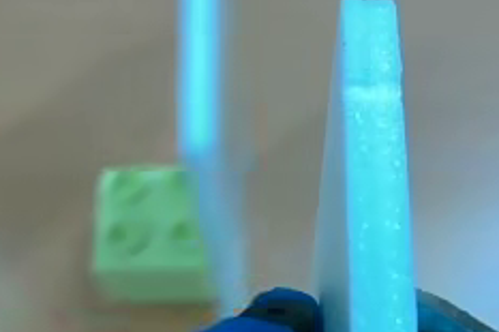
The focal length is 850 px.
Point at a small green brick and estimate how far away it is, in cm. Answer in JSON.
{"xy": [146, 236], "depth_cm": 20.9}
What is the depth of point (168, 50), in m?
0.26
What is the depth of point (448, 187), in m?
0.24
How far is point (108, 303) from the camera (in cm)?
22.4
